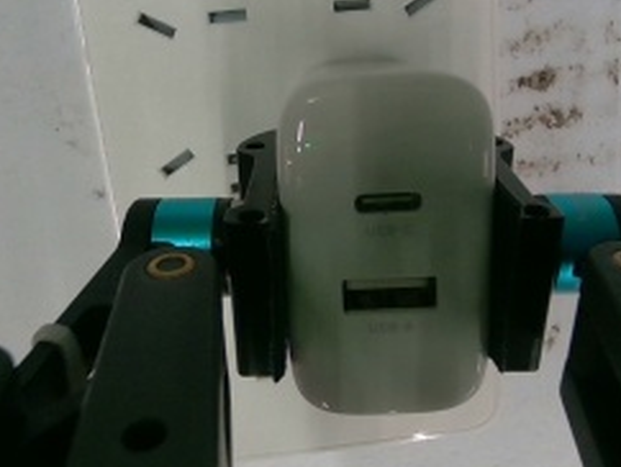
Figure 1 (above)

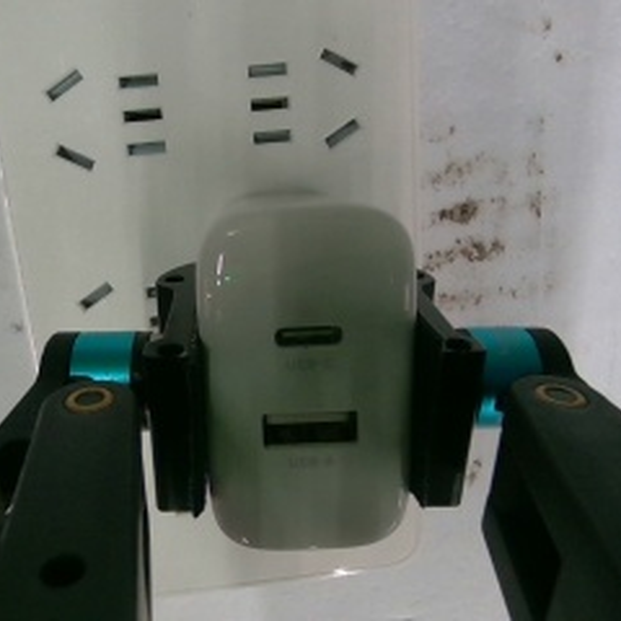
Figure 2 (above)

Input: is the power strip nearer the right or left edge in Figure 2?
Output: Left
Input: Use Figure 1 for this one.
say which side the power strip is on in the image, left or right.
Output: Left
